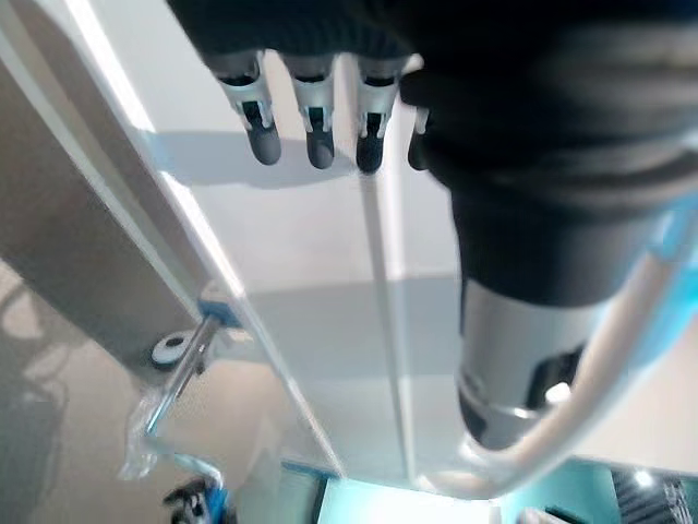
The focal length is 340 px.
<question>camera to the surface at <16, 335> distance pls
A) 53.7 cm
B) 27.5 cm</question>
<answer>A</answer>
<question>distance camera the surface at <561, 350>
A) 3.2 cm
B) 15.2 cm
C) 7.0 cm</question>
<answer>C</answer>
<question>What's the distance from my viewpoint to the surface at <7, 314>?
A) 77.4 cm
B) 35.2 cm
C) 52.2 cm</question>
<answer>C</answer>
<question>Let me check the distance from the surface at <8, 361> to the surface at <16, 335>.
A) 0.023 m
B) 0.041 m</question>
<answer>B</answer>
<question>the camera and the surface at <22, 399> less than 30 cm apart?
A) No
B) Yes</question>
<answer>A</answer>
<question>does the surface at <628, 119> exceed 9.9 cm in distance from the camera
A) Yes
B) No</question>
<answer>B</answer>
